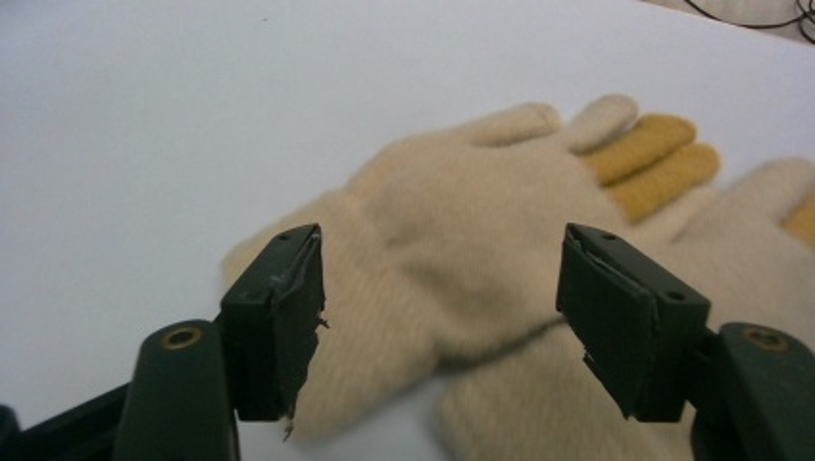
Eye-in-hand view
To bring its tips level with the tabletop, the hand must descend 48 mm.
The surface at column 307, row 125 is 0 mm above the tabletop.
